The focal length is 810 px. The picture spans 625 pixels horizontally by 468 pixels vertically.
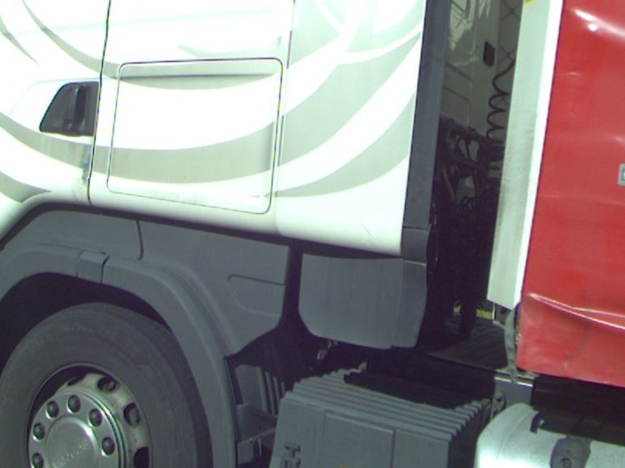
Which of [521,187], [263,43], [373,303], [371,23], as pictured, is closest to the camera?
[371,23]

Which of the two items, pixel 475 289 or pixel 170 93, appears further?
pixel 170 93

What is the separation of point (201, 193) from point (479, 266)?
915 mm

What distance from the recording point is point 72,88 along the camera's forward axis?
2.89 m

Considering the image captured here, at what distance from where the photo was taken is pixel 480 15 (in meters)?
2.22

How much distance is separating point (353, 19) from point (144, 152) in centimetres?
84

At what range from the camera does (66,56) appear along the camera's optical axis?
2893 mm

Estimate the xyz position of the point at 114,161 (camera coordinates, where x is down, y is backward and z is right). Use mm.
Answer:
(-245, -2800, -696)

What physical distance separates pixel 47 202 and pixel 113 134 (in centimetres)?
37

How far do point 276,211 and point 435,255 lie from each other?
0.53m

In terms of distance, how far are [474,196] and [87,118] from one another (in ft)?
4.67

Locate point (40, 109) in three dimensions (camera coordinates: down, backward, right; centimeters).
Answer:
(-45, -295, -102)

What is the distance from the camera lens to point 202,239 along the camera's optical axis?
269cm

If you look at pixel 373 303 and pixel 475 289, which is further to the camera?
pixel 373 303

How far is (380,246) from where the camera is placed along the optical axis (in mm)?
2364

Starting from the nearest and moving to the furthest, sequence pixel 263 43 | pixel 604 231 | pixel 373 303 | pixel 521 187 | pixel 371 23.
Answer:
pixel 604 231
pixel 371 23
pixel 263 43
pixel 521 187
pixel 373 303

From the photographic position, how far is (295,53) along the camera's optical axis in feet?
8.22

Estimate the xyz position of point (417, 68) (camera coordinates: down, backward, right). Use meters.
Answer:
(-0.46, -2.33, 0.30)

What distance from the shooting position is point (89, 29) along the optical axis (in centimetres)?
285

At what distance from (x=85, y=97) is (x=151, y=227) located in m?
0.53

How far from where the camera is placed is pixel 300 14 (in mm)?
2499

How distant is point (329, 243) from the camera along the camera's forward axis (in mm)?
2443

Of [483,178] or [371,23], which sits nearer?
[483,178]
